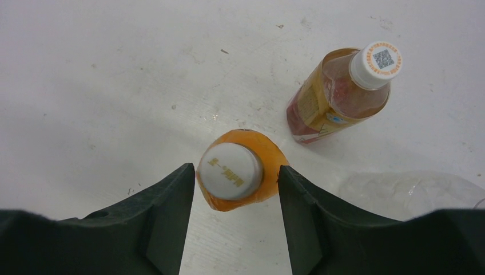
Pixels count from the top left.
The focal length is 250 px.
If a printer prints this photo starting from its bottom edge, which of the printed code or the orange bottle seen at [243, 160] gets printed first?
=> the orange bottle
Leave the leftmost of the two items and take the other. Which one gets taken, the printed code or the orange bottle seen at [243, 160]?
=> the printed code
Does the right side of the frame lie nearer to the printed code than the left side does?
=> yes
